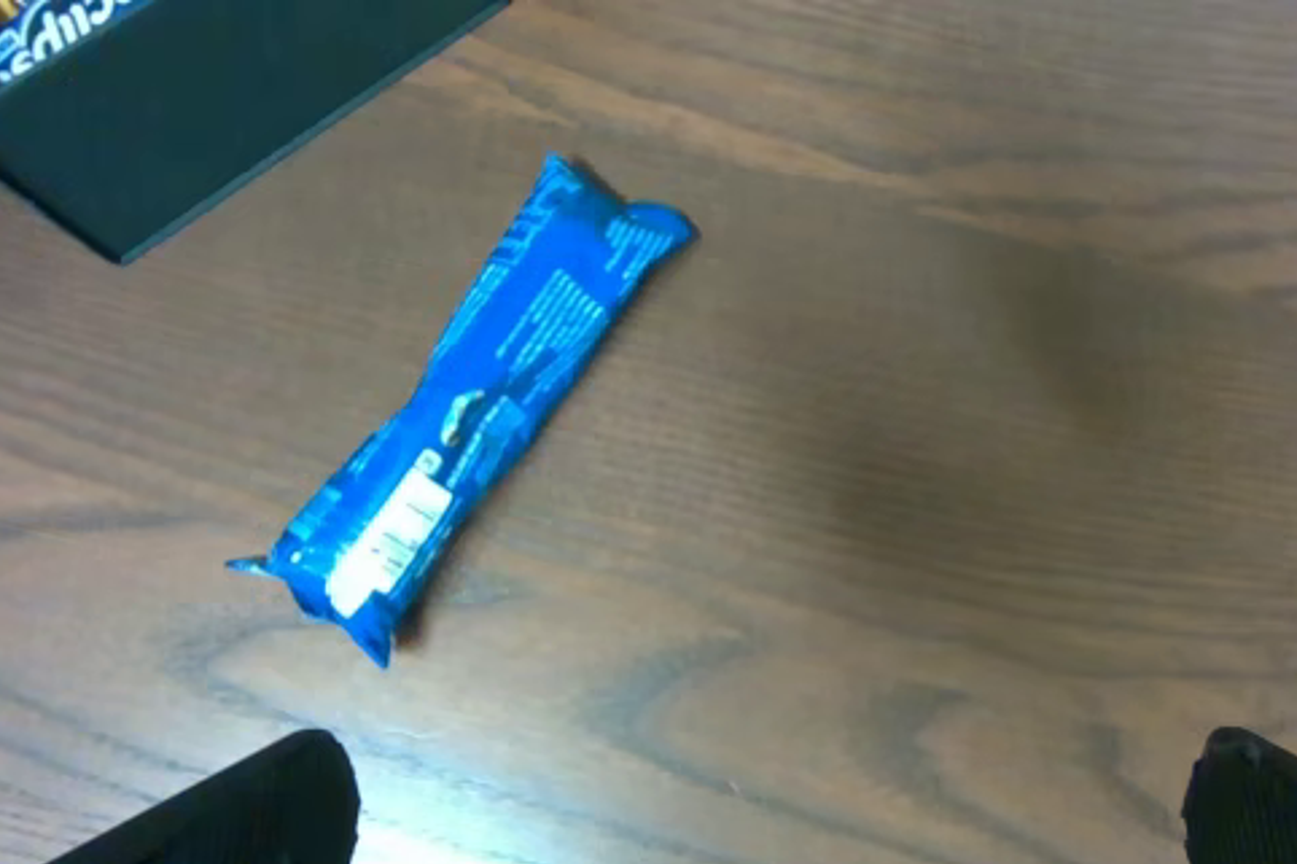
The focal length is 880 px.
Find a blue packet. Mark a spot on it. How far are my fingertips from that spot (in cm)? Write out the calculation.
Where the fingertips would meet: pixel (757, 801), depth ~ 9.5 cm
Blue packet: pixel (585, 243), depth ~ 29.1 cm
Ahead = object depth - fingertip depth = 29.1 - 9.5 = 19.6 cm
Right of the fingertips ~ -5.8 cm
Down from the fingertips ~ -11.4 cm
Total distance = sqrt(ahead**2 + right**2 + down**2) = sqrt(19.6**2 + (-5.8)**2 + (-11.4)**2) = 23.4 cm
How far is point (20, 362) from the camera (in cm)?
30.1
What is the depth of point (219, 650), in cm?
28.7
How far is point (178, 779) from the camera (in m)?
0.28
